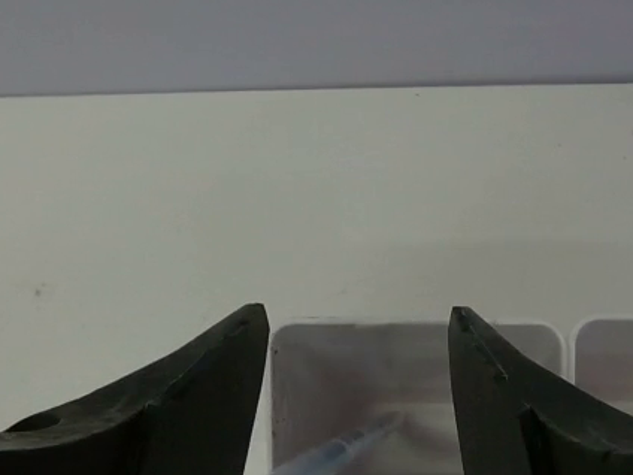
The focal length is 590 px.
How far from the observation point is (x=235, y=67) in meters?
0.39

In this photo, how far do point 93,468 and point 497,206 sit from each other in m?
0.31

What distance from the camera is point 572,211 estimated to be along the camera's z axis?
337mm

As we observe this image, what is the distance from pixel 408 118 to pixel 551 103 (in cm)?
9.5

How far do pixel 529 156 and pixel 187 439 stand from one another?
316mm

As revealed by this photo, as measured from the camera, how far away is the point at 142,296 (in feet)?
1.16

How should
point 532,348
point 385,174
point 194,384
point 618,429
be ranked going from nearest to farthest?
point 618,429
point 194,384
point 532,348
point 385,174

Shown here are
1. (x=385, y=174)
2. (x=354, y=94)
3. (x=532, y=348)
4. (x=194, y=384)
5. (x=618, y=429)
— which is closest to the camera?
(x=618, y=429)

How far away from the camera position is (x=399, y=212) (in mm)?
352

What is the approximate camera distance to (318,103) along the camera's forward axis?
395mm

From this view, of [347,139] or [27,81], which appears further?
[27,81]

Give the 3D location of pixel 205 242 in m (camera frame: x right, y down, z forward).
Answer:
(-0.066, 0.003, 0.362)

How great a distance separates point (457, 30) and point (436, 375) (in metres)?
0.21

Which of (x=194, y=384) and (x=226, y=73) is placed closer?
(x=194, y=384)

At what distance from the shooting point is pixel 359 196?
361mm

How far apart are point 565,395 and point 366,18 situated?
0.30 m

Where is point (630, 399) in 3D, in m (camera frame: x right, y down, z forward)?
(0.156, 0.080, 0.274)

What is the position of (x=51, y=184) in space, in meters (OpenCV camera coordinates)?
(-0.170, -0.034, 0.396)

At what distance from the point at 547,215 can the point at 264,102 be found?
199 millimetres

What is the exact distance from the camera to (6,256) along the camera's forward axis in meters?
0.38

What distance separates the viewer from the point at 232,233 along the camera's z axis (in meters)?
0.36

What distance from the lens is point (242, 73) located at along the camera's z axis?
0.40m

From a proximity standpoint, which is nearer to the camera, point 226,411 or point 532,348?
point 226,411
